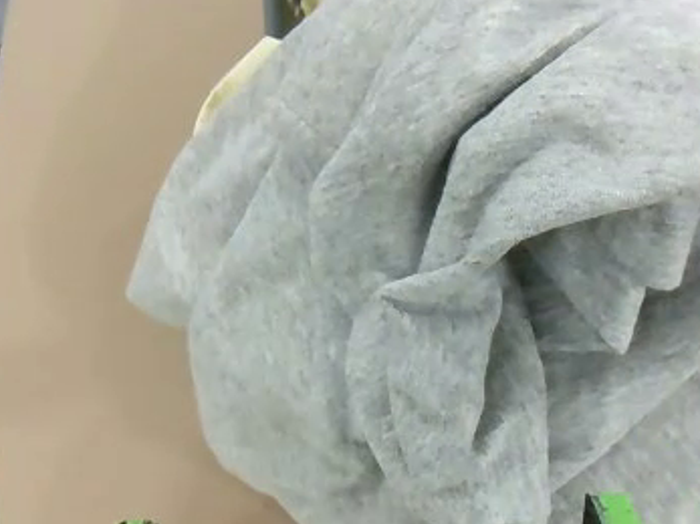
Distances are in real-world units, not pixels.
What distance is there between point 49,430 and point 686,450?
34.6cm

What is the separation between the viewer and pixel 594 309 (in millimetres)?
168

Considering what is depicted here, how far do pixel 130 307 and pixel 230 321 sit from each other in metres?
0.185

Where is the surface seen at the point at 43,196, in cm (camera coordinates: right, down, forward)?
(-18.4, -4.2, 41.6)

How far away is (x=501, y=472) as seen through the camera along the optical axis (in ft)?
0.555

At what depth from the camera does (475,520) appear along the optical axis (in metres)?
0.167

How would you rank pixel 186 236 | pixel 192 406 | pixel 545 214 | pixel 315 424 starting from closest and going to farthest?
pixel 545 214
pixel 315 424
pixel 186 236
pixel 192 406

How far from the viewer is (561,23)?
0.145 meters

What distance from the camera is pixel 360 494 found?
21.9 centimetres

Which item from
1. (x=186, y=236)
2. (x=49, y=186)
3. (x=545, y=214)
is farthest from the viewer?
(x=49, y=186)

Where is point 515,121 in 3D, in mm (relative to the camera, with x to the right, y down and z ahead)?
(33, -28, 143)

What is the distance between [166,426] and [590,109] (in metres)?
0.313

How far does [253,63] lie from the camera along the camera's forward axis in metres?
0.250

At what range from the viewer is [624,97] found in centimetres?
13.4

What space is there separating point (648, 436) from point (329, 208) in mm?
105

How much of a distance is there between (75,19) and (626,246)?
39.5 cm

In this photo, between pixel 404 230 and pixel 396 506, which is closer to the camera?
pixel 404 230

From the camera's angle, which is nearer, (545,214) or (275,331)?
(545,214)

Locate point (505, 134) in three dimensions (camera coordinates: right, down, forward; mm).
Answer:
(31, -26, 144)

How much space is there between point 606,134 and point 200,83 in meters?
0.319

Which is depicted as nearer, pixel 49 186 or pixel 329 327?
pixel 329 327

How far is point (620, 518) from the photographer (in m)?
0.116

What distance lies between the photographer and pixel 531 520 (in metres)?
0.172
